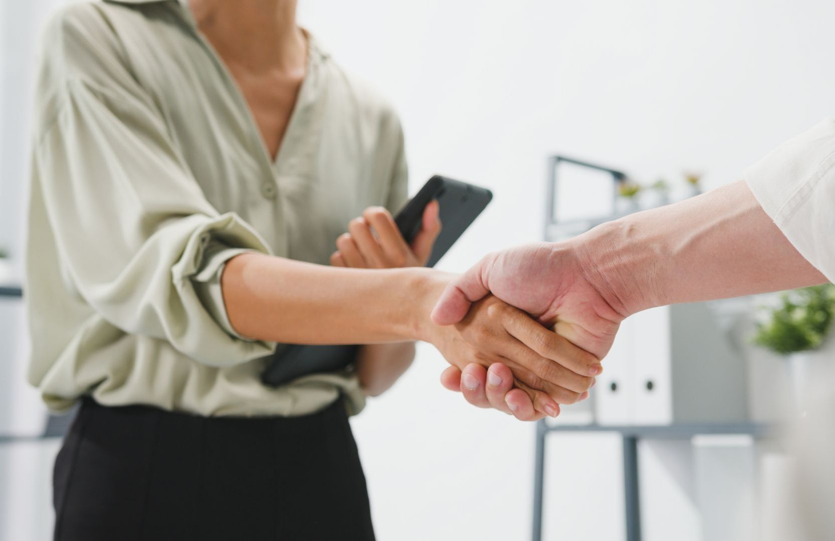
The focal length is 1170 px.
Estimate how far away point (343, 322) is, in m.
0.95
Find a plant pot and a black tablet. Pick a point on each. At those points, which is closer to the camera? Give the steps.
Plant pot: pixel (802, 377), depth ≈ 196.2 cm
Black tablet: pixel (408, 225), depth ≈ 107.6 cm
Depths: 107.6 < 196.2
Closer to the camera: black tablet
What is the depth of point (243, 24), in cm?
113.1
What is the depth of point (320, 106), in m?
1.14
